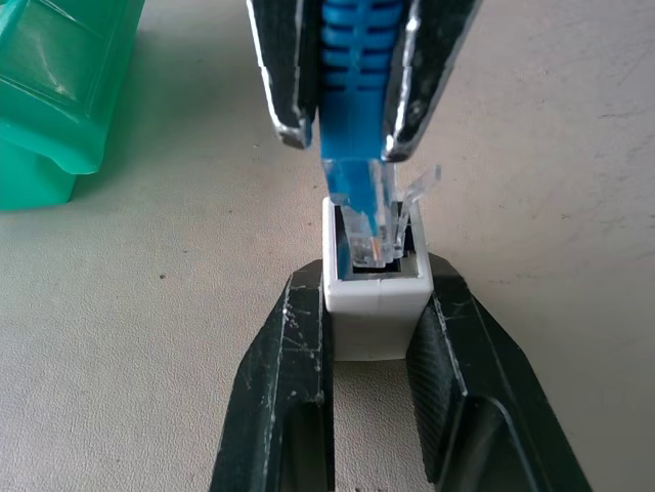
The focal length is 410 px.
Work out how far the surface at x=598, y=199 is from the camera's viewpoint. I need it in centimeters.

Looks like 10.1cm.

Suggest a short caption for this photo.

Lining up a plug with its socket

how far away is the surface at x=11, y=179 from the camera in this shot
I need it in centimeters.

Its depth is about 10.3cm.

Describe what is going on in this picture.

Dark jaws at the bottom hold a small white rectangular socket, while another pair of jaws at the top holds a blue cable with a clear plastic plug. The plug is at the opening of the socket. A green plastic object sits at the upper left on a plain greyish-beige surface.

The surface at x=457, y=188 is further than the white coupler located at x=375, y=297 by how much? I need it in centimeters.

Roughly 3.8cm.

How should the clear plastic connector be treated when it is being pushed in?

Keep it straight and avoid bending its thin latch.

